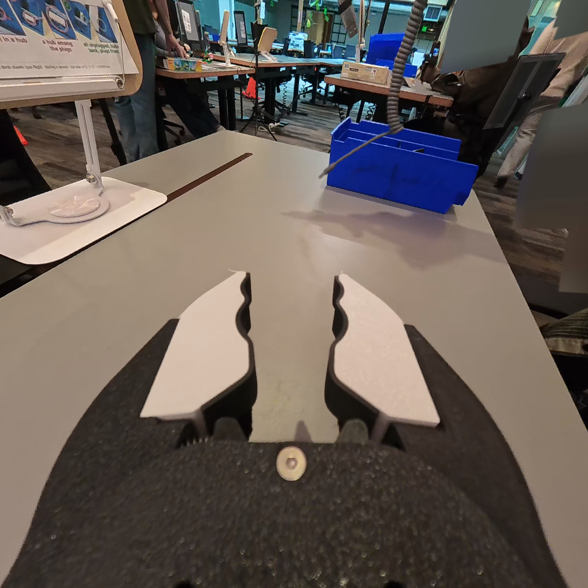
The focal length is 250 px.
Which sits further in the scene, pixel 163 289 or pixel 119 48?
pixel 119 48

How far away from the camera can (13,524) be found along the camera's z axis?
0.147m

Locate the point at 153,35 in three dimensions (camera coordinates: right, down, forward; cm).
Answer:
(-94.6, -174.3, 166.6)

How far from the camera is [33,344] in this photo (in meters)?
0.225

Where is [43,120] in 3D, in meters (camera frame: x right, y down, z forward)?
(-2.850, -1.974, 2.812)

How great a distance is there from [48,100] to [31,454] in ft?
1.168

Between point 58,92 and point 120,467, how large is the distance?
15.89 inches

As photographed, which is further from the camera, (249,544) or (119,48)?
(119,48)

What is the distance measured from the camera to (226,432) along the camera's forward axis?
2.26 inches

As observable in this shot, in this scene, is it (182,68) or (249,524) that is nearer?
(249,524)

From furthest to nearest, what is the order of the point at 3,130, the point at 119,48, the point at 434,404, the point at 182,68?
the point at 182,68 → the point at 3,130 → the point at 119,48 → the point at 434,404

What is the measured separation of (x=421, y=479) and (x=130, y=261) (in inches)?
14.30

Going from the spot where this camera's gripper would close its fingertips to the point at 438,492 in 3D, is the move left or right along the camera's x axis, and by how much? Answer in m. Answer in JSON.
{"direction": "right", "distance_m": 0.028}

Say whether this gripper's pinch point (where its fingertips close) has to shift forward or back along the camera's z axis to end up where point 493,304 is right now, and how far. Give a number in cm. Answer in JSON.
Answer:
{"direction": "forward", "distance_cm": 19.4}

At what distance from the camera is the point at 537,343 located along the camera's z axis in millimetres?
295

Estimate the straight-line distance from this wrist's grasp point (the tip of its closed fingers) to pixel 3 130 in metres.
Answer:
1.123

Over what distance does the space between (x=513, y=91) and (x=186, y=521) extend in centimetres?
199.4

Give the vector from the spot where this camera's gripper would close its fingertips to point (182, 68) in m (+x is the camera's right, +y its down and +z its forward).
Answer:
(-0.854, -1.718, 1.746)

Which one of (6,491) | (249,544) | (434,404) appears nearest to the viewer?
(249,544)

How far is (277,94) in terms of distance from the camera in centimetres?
466.6

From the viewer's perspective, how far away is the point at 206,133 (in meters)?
2.791

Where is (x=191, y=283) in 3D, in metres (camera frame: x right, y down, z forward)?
(-0.125, -0.013, 0.301)

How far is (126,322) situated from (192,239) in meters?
0.158

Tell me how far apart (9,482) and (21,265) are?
0.793 ft

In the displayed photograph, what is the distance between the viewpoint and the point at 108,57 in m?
0.323

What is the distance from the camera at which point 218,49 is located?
3215 mm

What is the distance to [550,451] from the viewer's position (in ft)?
0.691
